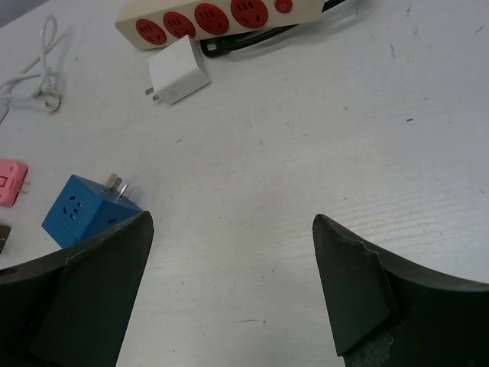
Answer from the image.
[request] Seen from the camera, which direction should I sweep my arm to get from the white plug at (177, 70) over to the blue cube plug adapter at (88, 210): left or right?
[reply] Left.
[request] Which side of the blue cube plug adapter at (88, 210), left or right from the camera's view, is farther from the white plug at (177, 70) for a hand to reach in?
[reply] Left.
